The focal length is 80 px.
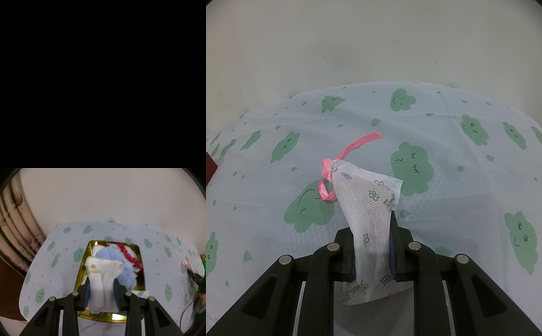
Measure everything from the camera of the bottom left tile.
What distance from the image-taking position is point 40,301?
182mm

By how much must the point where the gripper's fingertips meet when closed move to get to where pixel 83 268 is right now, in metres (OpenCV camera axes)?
(-0.054, -0.001, 0.092)

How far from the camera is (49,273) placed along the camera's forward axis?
253 mm

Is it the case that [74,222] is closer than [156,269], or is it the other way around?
[156,269]

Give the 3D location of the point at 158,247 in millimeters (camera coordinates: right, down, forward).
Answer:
(271, -44, 306)

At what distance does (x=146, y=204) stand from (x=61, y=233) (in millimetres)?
483

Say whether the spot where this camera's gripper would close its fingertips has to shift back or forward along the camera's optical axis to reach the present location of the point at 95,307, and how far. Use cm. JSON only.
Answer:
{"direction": "back", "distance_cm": 3.7}

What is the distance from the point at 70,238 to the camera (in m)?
0.358

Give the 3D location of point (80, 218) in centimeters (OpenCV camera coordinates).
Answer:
(-13.3, -23.4, 43.2)

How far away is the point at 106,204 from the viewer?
1.121ft

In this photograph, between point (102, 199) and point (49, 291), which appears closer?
point (49, 291)

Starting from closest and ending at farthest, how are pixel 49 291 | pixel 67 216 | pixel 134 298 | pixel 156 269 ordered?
1. pixel 134 298
2. pixel 49 291
3. pixel 156 269
4. pixel 67 216

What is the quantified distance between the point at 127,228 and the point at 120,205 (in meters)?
0.126

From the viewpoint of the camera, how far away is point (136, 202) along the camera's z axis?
0.979 feet

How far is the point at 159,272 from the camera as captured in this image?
0.783 feet

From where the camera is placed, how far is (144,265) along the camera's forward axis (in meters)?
0.261

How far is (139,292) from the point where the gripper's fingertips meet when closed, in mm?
103

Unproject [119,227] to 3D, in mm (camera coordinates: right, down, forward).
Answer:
(89, -153, 387)

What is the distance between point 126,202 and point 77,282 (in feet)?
1.314

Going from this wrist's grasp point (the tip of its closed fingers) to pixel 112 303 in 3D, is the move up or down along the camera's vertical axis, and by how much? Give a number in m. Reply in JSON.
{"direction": "down", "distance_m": 0.033}

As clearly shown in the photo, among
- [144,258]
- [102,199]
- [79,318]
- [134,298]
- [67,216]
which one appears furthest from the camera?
[67,216]

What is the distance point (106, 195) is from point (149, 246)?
315 mm

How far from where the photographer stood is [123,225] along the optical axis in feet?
1.299

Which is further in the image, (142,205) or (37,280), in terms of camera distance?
(142,205)

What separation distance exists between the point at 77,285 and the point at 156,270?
0.276 meters

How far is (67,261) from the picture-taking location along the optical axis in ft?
0.932

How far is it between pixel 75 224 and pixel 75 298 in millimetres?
447
